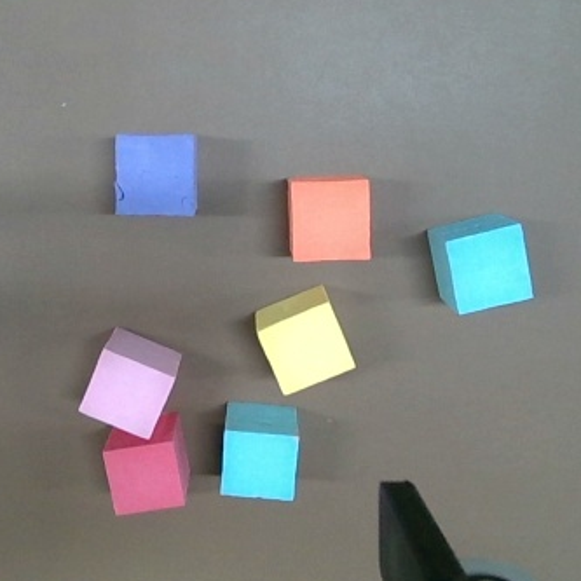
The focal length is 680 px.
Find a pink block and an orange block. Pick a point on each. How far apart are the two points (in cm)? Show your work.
Pink block: pixel (147, 470), depth ≈ 55.8 cm
Orange block: pixel (330, 206), depth ≈ 50.8 cm
Gap across the image ≈ 25.9 cm
Depth gap = 55.8 - 50.8 = 5.0 cm
Straight-line distance = √(gap across the image² + depth gap²) = √(25.9² + 5.0²) = 26.4 cm
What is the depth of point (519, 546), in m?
0.620
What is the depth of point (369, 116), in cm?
55.2
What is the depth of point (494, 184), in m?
0.558
